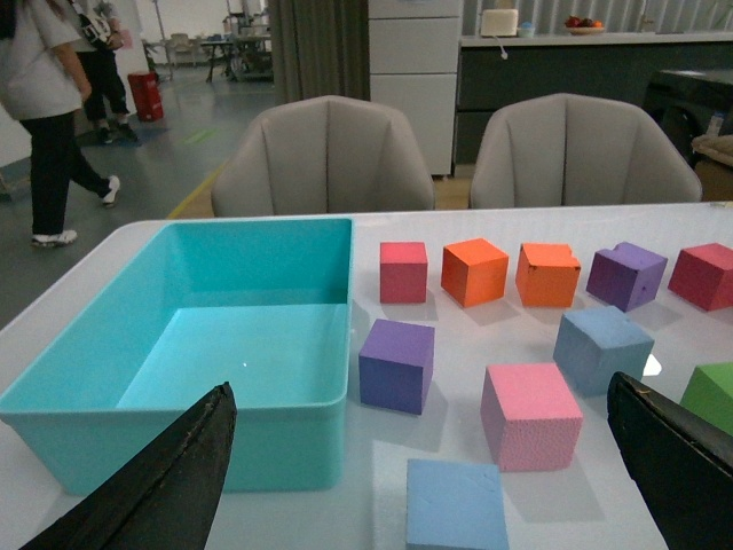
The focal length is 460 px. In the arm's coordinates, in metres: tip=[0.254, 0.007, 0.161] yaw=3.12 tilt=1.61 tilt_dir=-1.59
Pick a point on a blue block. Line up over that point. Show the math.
Blue block: at (454, 497)
Going straight down, the gripper lands: below the picture
Offset right in the picture ≈ 0.051 m
Offset up in the picture ≈ 0.109 m
Picture right, in the arm's axes = (cos(yaw), sin(yaw)) = (cos(3.12), sin(3.12)) = (-1.000, 0.022)
Picture up, in the arm's axes = (-sin(yaw), cos(yaw)) = (-0.022, -1.000)
Move = offset right · picture right + offset up · picture up = 0.051 · (-1.000, 0.022) + 0.109 · (-0.022, -1.000) = (-0.053, -0.108) m
New position = tip + move = (0.254, 0.007) + (-0.053, -0.108) = (0.201, -0.101) m
Distance to move = √((-0.053)² + (-0.108)²) = 0.120 m
Already lined up (within 0.02 m)? 0.120 ≥ 0.02, so no
